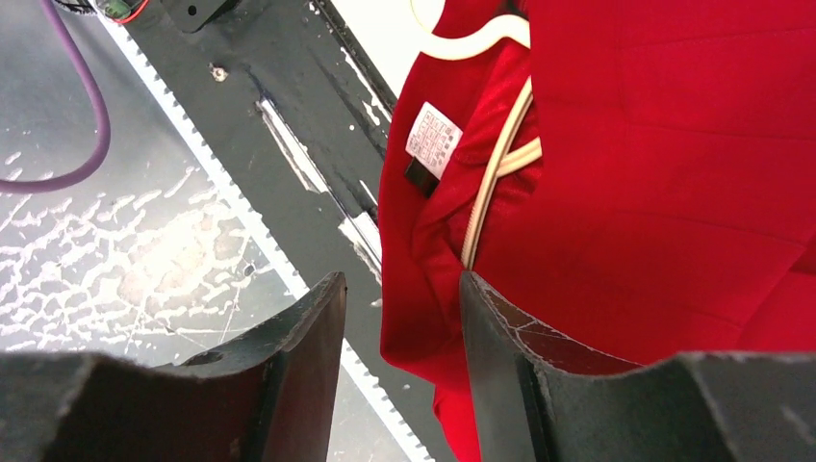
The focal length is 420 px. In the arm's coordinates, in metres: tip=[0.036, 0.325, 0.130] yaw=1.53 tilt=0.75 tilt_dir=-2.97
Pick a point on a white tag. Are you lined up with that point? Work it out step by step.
White tag: pixel (434, 137)
Where the gripper would land if lowered straight down: (432, 239)
Offset right in the image ≈ 0.000 m
Offset up in the image ≈ 0.055 m
Image right, in the arm's axes = (cos(yaw), sin(yaw)) = (cos(1.53), sin(1.53)) = (0.041, 0.999)
Image up, in the arm's axes = (-sin(yaw), cos(yaw)) = (-0.999, 0.041)
Move = offset right × image right + offset up × image up = 0.000 × (0.041, 0.999) + 0.055 × (-0.999, 0.041) = (-0.055, 0.002) m
Goal = tip + move = (0.036, 0.325) + (-0.055, 0.002) = (-0.019, 0.327) m
Distance to move = √((-0.055)² + 0.002²) = 0.055 m
Lined up (within 0.02 m)? 0.055 ≥ 0.02, so no
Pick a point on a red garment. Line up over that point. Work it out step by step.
Red garment: pixel (647, 244)
Where the gripper would land if lowered straight down: (432, 239)
Offset right in the image ≈ 0.106 m
Offset up in the image ≈ 0.001 m
Image right, in the arm's axes = (cos(yaw), sin(yaw)) = (cos(1.53), sin(1.53)) = (0.041, 0.999)
Image up, in the arm's axes = (-sin(yaw), cos(yaw)) = (-0.999, 0.041)
Move = offset right × image right + offset up × image up = 0.106 × (0.041, 0.999) + 0.001 × (-0.999, 0.041) = (0.003, 0.106) m
Goal = tip + move = (0.036, 0.325) + (0.003, 0.106) = (0.039, 0.431) m
Distance to move = √(0.003² + 0.106²) = 0.106 m
Lined up before moving (within 0.02 m)? 0.106 ≥ 0.02, so no
